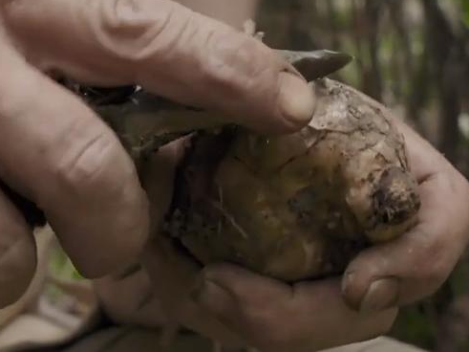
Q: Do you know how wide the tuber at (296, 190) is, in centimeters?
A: 6.9 cm.
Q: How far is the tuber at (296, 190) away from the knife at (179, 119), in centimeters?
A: 4.5 cm.
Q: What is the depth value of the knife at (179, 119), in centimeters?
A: 42.3 cm.
